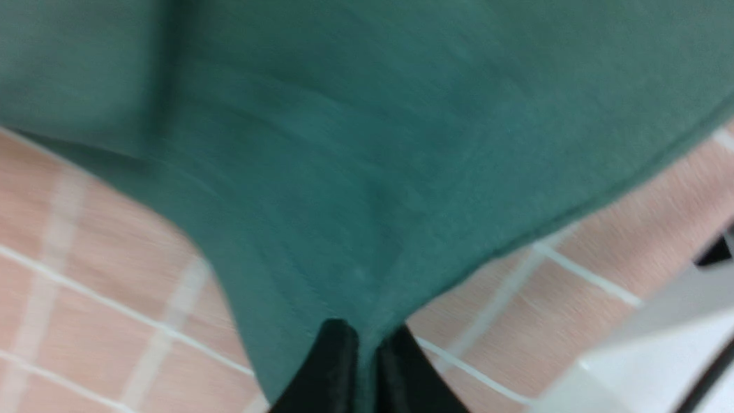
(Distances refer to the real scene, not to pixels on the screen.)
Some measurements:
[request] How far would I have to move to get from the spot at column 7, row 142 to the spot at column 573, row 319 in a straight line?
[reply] Straight-line distance, the spot at column 7, row 142 to the spot at column 573, row 319: 0.165 m.
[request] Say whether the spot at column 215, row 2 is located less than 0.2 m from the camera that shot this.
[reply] Yes
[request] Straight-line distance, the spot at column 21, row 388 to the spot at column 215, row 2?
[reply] Measured point to point, the spot at column 21, row 388 and the spot at column 215, row 2 are 0.164 m apart.
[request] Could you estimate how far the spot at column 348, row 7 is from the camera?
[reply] The spot at column 348, row 7 sits 0.142 m from the camera.
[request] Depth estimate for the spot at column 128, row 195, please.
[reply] From where the picture was taken, the spot at column 128, row 195 is about 0.174 m away.
